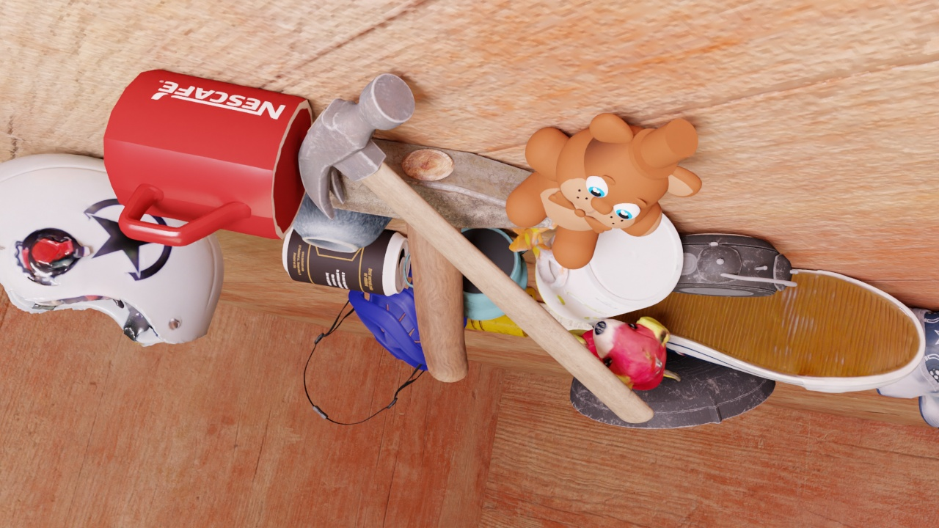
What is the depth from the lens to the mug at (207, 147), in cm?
40.7
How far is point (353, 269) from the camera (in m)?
0.709
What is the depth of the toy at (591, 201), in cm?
37.8
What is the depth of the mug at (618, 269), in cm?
53.0
